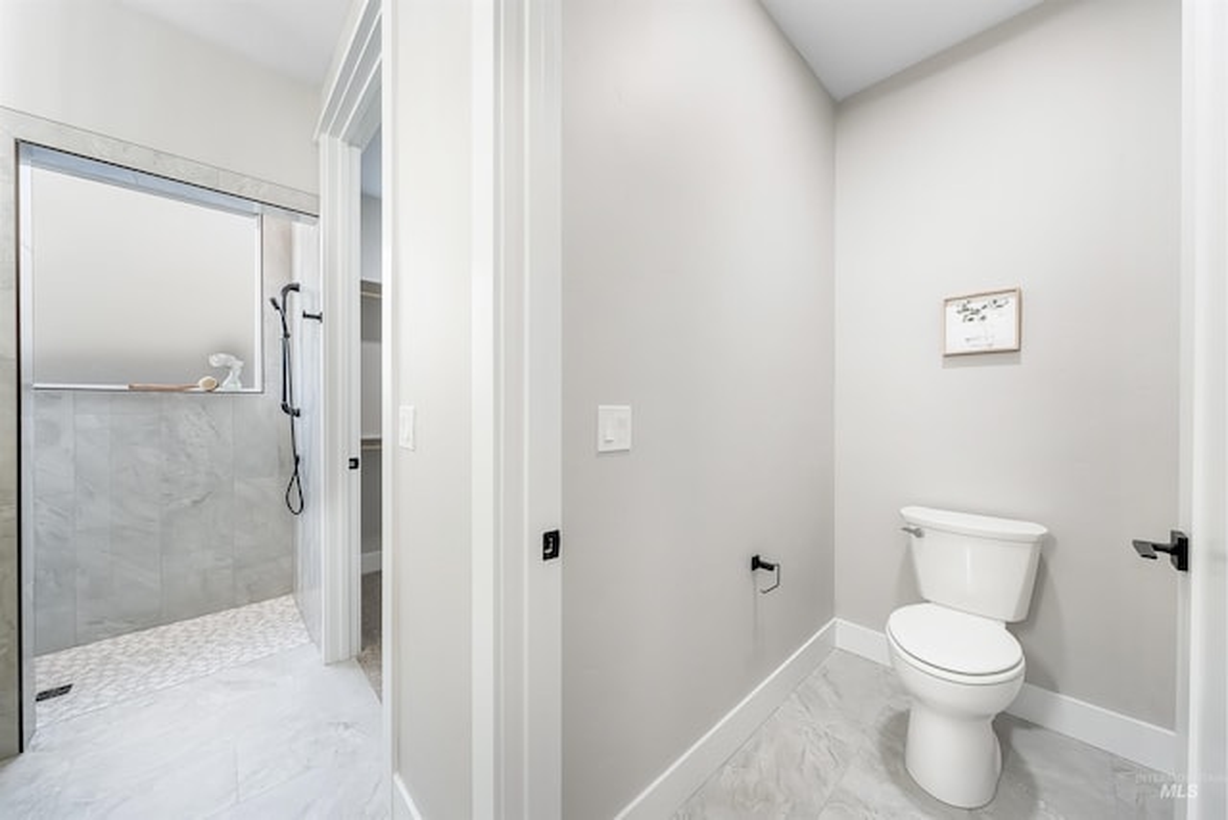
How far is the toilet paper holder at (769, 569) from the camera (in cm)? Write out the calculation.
Opposite edges: (760, 555), (760, 593)
Actual size ~ 13.7 cm
Size in pixels = 593 - 555 = 38 px
Focal length ~ 440 px
Depth = focal length * actual size / size in pixels = 440 * 13.7 / 38 = 158.6 cm
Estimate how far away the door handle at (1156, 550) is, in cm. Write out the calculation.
Opposite edges: (1131, 542), (1189, 563)
Actual size ~ 10.8 cm
Size in pixels = sqrt((1189 - 1131)**2 + (563 - 542)**2) = 62 px
Depth = focal length * actual size / size in pixels = 440 * 10.8 / 62 = 76.6 cm
